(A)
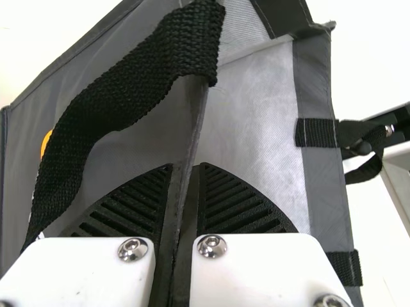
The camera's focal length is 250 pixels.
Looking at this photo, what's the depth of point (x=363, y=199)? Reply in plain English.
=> Point (x=363, y=199) lies at roughly 48.2 centimeters from the camera.
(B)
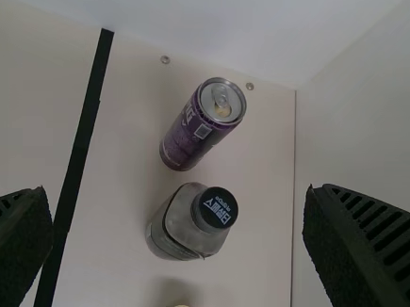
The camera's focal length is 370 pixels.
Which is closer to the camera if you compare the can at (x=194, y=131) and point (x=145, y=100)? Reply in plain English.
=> The nearer to the camera, of the can at (x=194, y=131) and point (x=145, y=100), is the can at (x=194, y=131).
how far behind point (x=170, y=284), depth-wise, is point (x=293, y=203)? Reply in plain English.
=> From the viewpoint, point (x=293, y=203) is farther than point (x=170, y=284) by approximately 10.3 centimeters.
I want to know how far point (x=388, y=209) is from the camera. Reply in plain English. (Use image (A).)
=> Seen from the camera, point (x=388, y=209) lies at a depth of 45.9 centimeters.
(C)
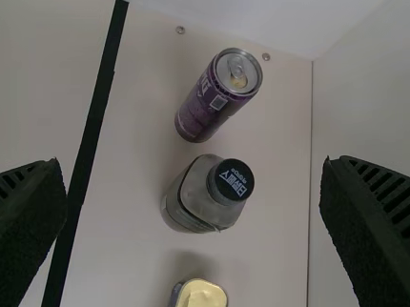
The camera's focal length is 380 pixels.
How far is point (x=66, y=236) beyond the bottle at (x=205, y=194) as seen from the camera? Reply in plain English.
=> Point (x=66, y=236) sits deeper in the scene than the bottle at (x=205, y=194), by 8.2 centimeters.
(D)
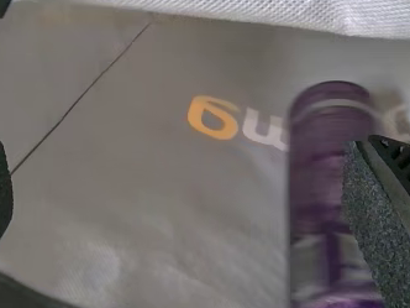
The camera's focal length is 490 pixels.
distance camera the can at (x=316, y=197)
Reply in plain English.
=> Judging by eye, the can at (x=316, y=197) is 24.8 centimeters from the camera.
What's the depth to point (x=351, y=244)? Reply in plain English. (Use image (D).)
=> Point (x=351, y=244) has a depth from the camera of 22.7 centimeters.
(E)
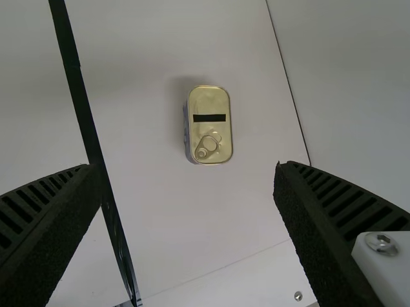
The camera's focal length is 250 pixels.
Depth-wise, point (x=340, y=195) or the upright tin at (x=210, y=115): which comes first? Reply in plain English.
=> Of point (x=340, y=195) and the upright tin at (x=210, y=115), the camera is closer to point (x=340, y=195).
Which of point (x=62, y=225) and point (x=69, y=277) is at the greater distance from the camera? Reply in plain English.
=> Looking at point (x=62, y=225) and point (x=69, y=277), the one further back is point (x=69, y=277).
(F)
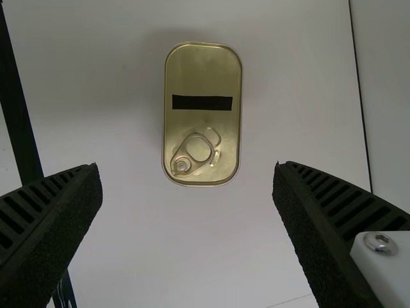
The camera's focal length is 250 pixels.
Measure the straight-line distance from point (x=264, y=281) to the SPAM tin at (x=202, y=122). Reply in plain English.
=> Straight-line distance, point (x=264, y=281) to the SPAM tin at (x=202, y=122): 17.1 centimeters.
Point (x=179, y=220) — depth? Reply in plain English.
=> Point (x=179, y=220) appears at a camera distance of 22.9 centimeters.
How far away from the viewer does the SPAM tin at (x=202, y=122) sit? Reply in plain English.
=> Judging by eye, the SPAM tin at (x=202, y=122) is 18.0 centimeters from the camera.
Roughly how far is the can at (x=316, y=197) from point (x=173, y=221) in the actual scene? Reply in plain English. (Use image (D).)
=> The distance of the can at (x=316, y=197) from point (x=173, y=221) is about 9.0 centimeters.
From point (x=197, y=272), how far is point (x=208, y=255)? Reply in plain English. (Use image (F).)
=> The distance of point (x=197, y=272) from point (x=208, y=255) is about 1.9 centimeters.
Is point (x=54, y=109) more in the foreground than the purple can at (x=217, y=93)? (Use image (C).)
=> No.
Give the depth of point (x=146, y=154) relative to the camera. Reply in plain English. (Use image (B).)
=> The picture puts point (x=146, y=154) at a depth of 49.2 centimeters.
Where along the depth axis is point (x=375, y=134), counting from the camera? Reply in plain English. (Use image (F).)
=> From the lens, point (x=375, y=134) is about 24.0 centimeters away.
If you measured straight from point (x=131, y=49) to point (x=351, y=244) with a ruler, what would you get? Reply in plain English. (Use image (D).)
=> Measured in 3D, the distance from point (x=131, y=49) to point (x=351, y=244) is 22.1 centimeters.
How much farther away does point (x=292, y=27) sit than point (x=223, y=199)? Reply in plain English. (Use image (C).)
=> The additional distance from the camera to point (x=292, y=27), beyond point (x=223, y=199), is 22.1 centimeters.
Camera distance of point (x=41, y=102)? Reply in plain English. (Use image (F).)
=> In camera coordinates, point (x=41, y=102) has a depth of 20.5 centimeters.
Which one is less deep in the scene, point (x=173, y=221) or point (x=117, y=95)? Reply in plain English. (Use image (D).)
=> Of point (x=173, y=221) and point (x=117, y=95), the shallower in depth is point (x=173, y=221).
